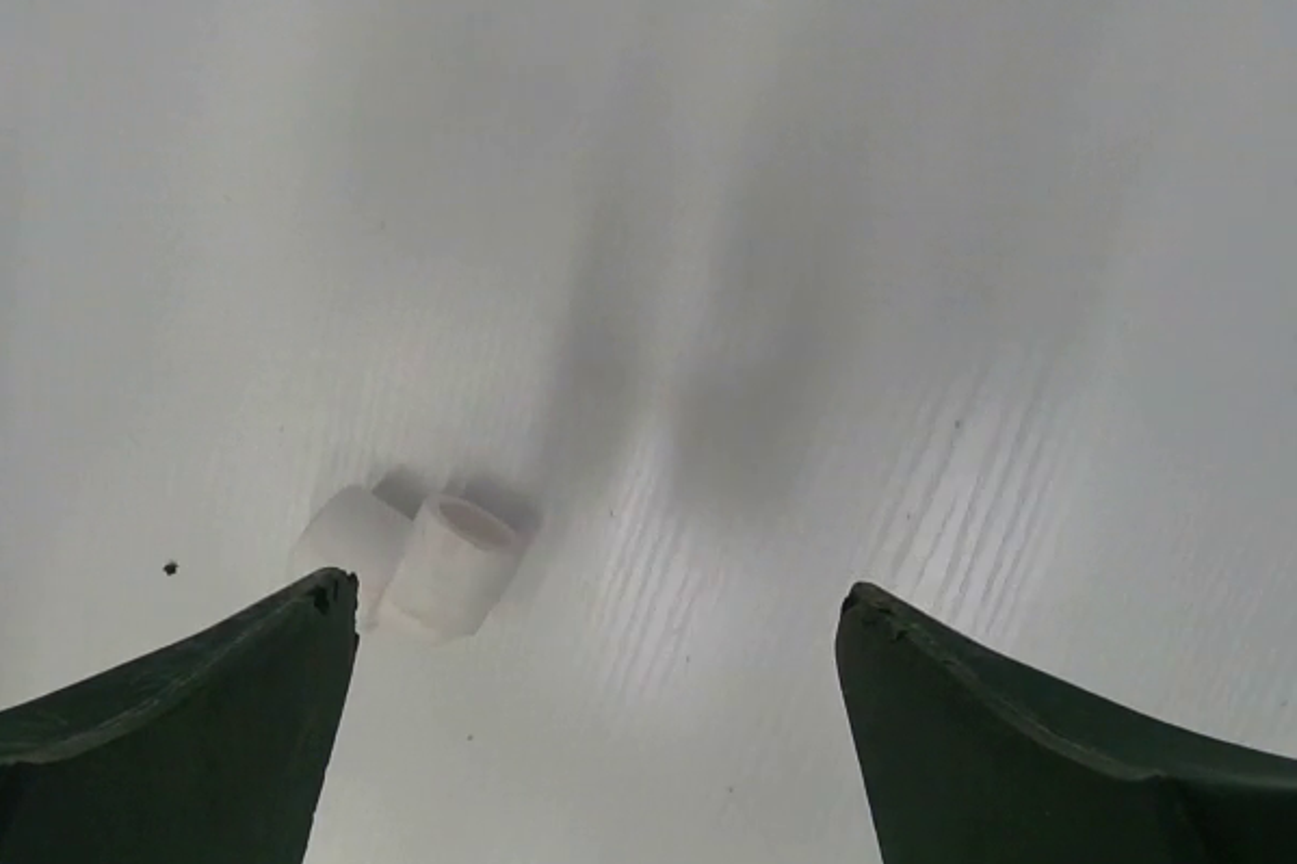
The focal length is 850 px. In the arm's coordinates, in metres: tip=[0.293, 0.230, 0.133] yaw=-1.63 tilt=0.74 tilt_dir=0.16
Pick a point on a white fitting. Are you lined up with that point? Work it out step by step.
White fitting: at (462, 553)
Spot straight below the gripper: (671, 500)
Gap right in the image ~ -0.057 m
Gap up in the image ~ -0.012 m
Image right, in the arm's axes = (cos(yaw), sin(yaw)) = (cos(-1.63), sin(-1.63)) = (-0.059, -0.998)
Image up, in the arm's axes = (-sin(yaw), cos(yaw)) = (0.998, -0.059)
Move = gap right * image right + gap up * image up = -0.057 * (-0.059, -0.998) + (-0.012) * (0.998, -0.059) = (-0.009, 0.058) m
Target = tip + move = (0.293, 0.230) + (-0.009, 0.058) = (0.284, 0.288) m
Distance to move = sqrt((-0.009)**2 + 0.058**2) = 0.059 m
Lined up (within 0.02 m)? 0.059 >= 0.02, so no
